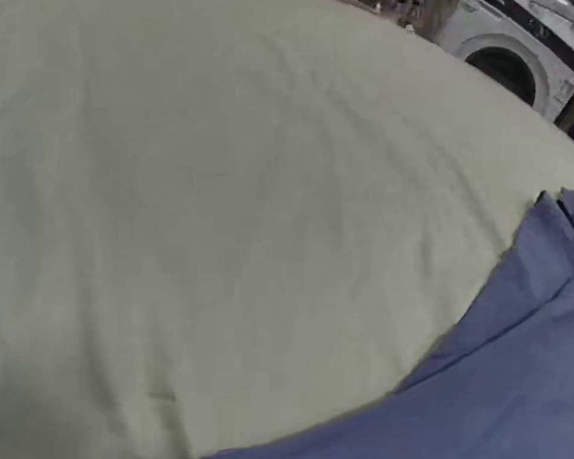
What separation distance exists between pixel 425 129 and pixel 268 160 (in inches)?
7.84

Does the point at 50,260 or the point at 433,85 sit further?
the point at 433,85

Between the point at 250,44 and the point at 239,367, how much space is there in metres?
0.316

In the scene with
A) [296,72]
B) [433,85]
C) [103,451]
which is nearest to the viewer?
[103,451]

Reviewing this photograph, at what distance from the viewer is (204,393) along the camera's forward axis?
0.366 feet

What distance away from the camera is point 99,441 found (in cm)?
8.9

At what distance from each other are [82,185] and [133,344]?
0.090m

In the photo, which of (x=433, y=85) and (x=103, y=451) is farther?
(x=433, y=85)

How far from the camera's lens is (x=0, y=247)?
116mm

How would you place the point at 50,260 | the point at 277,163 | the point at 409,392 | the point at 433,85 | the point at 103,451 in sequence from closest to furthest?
the point at 103,451 → the point at 50,260 → the point at 409,392 → the point at 277,163 → the point at 433,85

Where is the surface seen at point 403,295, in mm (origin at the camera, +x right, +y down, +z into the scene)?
(63, 32, 175)

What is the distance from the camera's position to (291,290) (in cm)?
15.2

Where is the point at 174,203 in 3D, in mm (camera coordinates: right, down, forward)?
(-54, -14, 161)

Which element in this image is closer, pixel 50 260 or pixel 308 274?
pixel 50 260

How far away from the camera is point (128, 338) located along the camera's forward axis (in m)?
0.114

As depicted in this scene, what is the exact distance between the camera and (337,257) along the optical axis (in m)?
0.173

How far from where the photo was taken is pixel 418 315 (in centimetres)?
17.1

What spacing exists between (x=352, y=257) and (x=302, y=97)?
15.2 cm

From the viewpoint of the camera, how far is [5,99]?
0.595 feet

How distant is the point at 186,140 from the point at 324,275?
0.362 feet

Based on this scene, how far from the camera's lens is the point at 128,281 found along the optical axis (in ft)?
0.420

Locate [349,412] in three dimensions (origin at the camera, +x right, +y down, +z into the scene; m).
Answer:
(0.031, 0.077, 0.132)

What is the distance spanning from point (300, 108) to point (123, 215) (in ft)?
0.540
